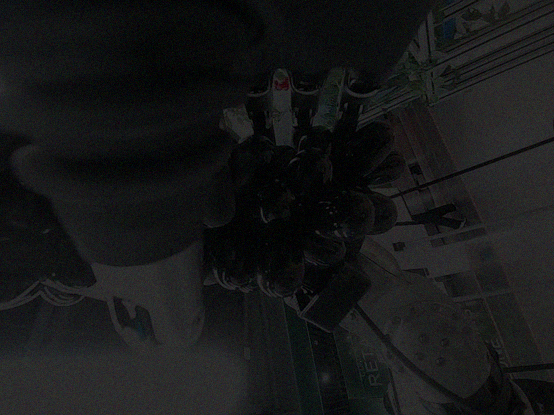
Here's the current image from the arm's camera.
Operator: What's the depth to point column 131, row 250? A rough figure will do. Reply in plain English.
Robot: Point column 131, row 250 sits 71 mm from the camera.
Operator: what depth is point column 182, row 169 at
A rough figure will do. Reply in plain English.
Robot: The depth of point column 182, row 169 is 60 mm.
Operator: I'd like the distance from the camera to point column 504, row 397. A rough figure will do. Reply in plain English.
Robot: Judging by eye, point column 504, row 397 is 220 mm from the camera.
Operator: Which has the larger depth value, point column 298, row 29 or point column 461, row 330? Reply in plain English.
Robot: In this photo, of point column 298, row 29 and point column 461, row 330, the more distant one is point column 461, row 330.
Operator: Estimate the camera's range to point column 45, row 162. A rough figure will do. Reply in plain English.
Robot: From where the picture was taken, point column 45, row 162 is about 56 mm away.
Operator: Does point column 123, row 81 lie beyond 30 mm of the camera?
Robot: Yes
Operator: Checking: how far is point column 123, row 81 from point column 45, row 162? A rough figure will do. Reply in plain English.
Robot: Measured in 3D, the distance from point column 123, row 81 to point column 45, row 162 is 26 mm.
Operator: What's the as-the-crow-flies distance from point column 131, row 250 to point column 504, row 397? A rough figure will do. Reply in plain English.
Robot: From point column 131, row 250 to point column 504, row 397 it is 306 mm.
